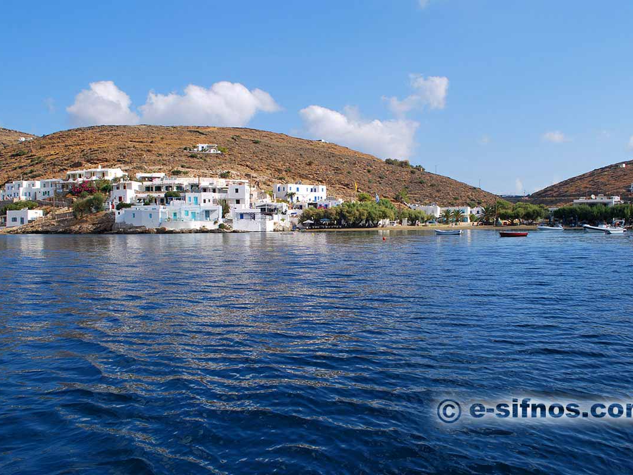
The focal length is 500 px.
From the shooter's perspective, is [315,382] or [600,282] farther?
[600,282]

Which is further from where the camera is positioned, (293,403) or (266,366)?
(266,366)

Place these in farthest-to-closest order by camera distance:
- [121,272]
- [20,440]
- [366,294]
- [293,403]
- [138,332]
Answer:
[121,272] > [366,294] > [138,332] > [293,403] > [20,440]

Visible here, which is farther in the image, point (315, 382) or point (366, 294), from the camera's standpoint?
point (366, 294)

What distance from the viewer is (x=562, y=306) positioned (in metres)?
19.7

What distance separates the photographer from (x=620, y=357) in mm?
12650

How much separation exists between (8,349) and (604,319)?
61.2 ft

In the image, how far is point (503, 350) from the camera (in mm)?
13206

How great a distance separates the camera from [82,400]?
10096 mm

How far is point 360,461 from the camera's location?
7650mm

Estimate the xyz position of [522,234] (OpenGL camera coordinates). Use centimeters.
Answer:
(3132, 39, -7610)

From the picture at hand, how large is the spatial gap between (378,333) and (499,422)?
651 centimetres

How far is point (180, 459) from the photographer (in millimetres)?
7780

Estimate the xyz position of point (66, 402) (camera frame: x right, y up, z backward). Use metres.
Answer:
(-4.96, -3.26, -9.99)

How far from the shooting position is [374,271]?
31718mm

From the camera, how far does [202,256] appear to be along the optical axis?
4346 centimetres

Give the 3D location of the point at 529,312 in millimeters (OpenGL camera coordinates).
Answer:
(7876, -2758, -18492)

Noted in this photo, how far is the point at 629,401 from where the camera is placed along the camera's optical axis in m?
9.80

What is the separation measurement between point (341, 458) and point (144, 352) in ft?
24.5

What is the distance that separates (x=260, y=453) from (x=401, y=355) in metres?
5.80

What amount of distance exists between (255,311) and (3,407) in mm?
9937

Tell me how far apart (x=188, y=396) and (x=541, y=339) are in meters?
9.89

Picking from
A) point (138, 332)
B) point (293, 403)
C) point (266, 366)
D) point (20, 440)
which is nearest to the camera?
point (20, 440)
